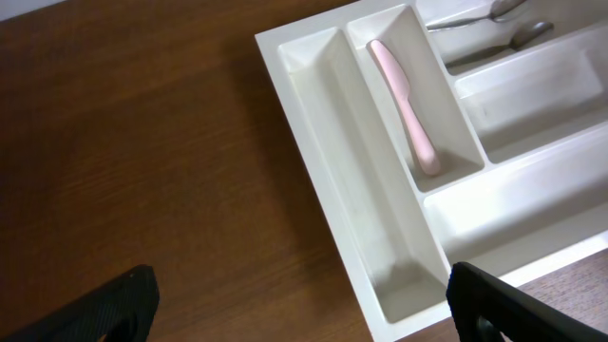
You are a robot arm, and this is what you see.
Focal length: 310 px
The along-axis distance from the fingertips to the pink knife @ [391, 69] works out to 31.6 centimeters.
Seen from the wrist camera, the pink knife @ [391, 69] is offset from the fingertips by 10.4 centimeters to the right.
